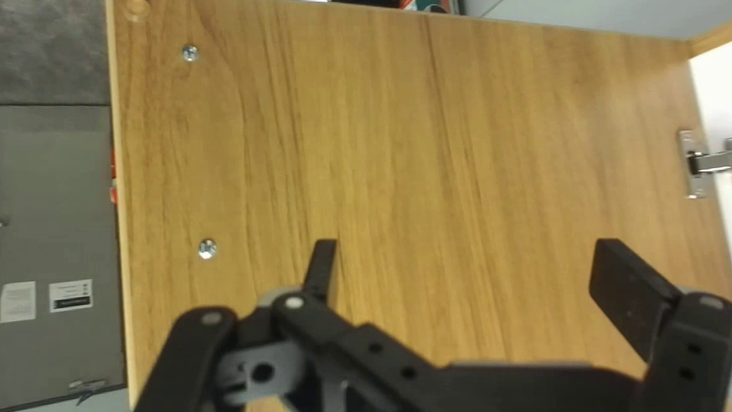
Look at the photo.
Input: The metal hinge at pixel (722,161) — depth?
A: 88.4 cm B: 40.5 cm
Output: B
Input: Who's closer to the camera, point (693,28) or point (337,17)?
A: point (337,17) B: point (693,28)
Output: A
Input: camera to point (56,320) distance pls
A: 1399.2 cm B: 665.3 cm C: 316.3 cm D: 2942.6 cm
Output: C
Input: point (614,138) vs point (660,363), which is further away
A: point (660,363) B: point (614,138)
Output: B
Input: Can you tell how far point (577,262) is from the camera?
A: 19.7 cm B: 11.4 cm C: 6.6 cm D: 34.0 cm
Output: D
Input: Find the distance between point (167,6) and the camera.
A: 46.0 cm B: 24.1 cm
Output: B
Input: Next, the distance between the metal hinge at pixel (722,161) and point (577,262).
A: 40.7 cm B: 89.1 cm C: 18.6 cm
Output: C
